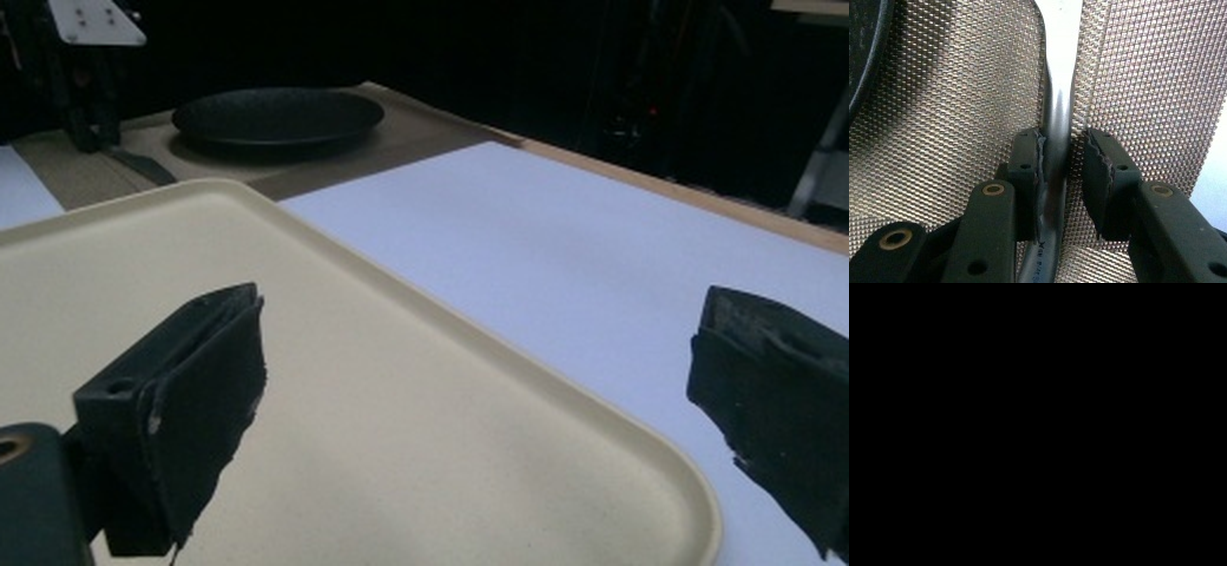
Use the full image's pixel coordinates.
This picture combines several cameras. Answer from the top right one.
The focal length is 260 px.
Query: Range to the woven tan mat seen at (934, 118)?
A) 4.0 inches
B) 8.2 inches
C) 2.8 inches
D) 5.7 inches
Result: A
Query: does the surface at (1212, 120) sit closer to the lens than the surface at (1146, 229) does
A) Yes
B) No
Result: B
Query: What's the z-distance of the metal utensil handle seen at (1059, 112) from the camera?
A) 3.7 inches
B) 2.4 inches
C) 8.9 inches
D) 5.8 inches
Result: A
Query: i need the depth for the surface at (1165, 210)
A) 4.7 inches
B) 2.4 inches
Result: B
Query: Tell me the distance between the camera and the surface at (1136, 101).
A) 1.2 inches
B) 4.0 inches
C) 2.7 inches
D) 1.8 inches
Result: B
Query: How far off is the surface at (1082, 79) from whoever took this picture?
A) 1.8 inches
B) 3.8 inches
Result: B
